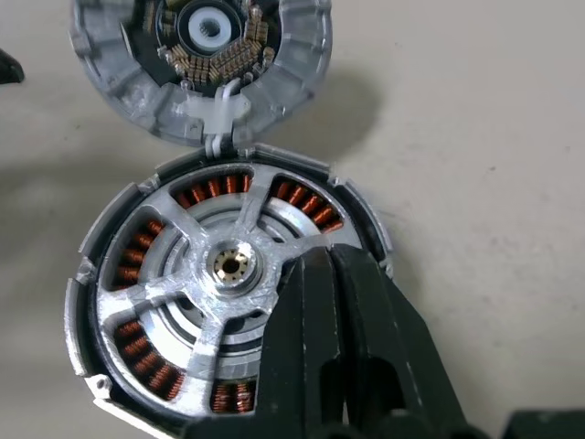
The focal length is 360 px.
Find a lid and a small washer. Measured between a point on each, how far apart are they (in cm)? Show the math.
Lid: pixel (202, 72), depth: about 12.7 cm
Small washer: pixel (210, 26), depth: about 12.6 cm
Difference in the image plane: about 1.7 cm
Depth difference = 12.7 - 12.6 = 0.1 cm
Distance = sqrt(difference in the image plane^2 + depth difference^2) = sqrt(1.7^2 + 0.1^2) = 1.7 cm
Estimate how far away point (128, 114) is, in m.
0.12
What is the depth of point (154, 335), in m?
0.10
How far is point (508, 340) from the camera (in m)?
0.12
